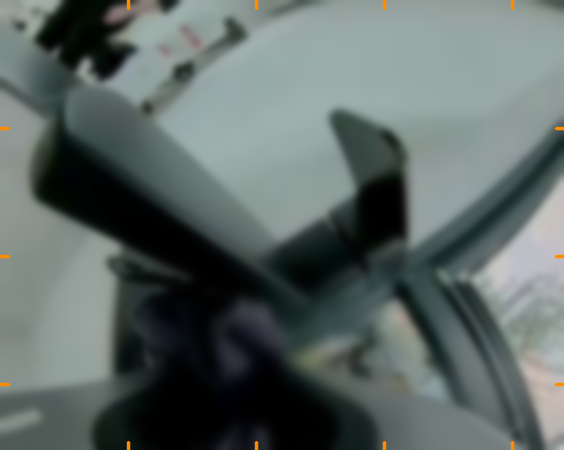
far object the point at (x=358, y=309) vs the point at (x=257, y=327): The point at (x=358, y=309)
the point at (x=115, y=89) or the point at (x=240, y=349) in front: The point at (x=240, y=349)
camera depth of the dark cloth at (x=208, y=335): 8.1 centimetres
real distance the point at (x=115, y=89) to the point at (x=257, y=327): 172.0 centimetres
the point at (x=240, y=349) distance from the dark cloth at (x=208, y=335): 1.7 centimetres
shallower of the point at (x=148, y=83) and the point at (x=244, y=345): The point at (x=244, y=345)
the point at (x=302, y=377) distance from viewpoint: 7.3 centimetres
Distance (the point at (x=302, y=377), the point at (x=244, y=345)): 3.1 centimetres
